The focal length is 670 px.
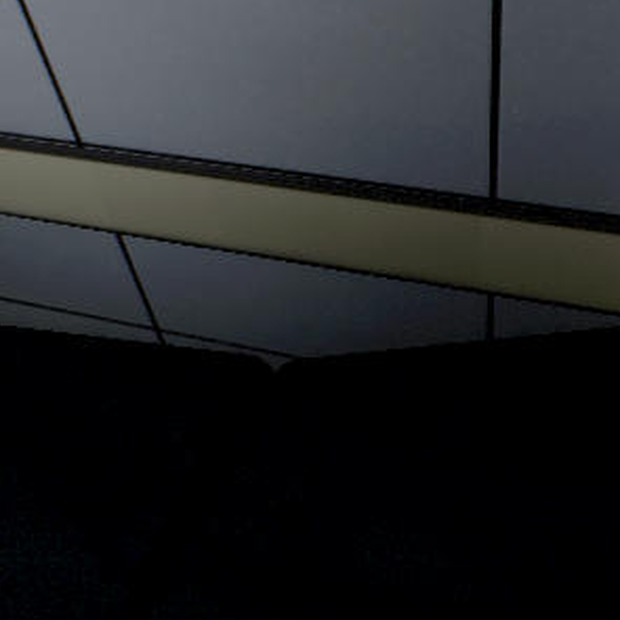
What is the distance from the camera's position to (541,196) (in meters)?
1.04

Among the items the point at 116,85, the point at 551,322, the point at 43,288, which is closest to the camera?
the point at 551,322

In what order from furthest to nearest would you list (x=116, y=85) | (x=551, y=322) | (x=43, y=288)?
(x=43, y=288) > (x=116, y=85) > (x=551, y=322)

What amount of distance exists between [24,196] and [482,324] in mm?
960

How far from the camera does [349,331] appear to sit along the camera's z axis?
1.45 m

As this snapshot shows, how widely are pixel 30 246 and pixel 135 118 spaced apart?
1.81 ft

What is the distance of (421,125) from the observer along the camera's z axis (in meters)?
1.05

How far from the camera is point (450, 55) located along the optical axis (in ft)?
3.14

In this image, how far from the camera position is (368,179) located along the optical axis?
1168mm

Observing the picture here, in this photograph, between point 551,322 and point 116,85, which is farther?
point 116,85

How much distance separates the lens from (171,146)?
132 centimetres

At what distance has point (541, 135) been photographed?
97 centimetres

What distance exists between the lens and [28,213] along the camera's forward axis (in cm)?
154

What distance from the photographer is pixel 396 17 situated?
0.96m

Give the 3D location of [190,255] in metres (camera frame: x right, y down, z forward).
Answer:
(-0.23, -0.12, 1.50)

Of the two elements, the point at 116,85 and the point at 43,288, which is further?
the point at 43,288

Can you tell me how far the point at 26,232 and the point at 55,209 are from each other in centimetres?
23

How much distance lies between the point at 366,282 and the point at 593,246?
474 millimetres

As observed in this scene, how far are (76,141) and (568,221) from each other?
0.96 metres

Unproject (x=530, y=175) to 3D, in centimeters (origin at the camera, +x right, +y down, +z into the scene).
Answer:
(35, -22, 102)

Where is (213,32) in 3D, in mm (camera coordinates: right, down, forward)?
(-142, -443, 1118)

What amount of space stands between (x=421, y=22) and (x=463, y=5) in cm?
7
